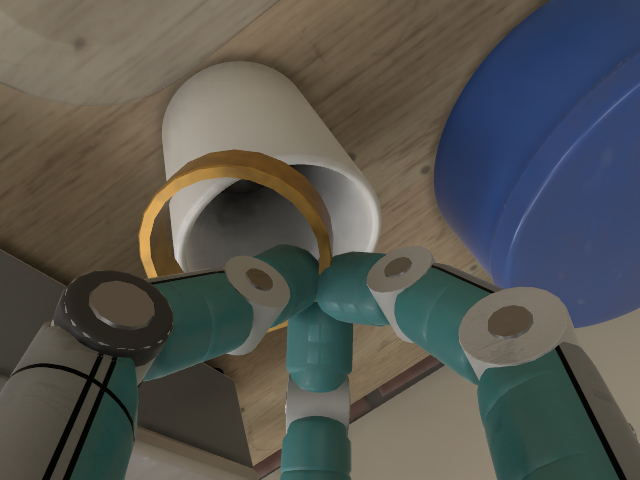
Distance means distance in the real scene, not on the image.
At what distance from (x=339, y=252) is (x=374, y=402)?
0.33m

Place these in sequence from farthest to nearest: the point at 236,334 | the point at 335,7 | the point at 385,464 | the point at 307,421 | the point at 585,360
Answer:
the point at 385,464, the point at 335,7, the point at 307,421, the point at 236,334, the point at 585,360

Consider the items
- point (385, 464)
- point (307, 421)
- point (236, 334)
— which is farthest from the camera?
point (385, 464)

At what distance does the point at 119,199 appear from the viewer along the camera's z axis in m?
0.26

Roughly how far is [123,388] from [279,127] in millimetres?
124

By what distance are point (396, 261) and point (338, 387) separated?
0.04 metres

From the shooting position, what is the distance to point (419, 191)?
0.32m

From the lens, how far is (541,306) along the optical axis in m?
0.08

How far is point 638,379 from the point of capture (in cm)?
39.3

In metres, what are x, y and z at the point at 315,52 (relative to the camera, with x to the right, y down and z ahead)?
(-0.002, -0.092, 0.240)

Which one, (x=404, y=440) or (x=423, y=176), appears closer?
(x=423, y=176)

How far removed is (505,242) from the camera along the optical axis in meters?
0.25

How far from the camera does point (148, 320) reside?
0.08 m

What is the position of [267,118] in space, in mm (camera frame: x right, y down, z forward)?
(-19, -45, 180)

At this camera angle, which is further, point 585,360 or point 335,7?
point 335,7

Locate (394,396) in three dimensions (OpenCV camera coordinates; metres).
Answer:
(0.076, 0.159, 0.494)

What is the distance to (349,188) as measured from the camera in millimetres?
209

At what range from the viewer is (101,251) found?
274 mm

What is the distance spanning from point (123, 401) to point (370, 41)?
0.22 metres

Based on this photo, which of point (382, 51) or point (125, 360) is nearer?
point (125, 360)

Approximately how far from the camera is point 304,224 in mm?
240

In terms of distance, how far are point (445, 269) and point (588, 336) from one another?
0.40 metres

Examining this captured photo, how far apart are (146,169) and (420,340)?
197 mm
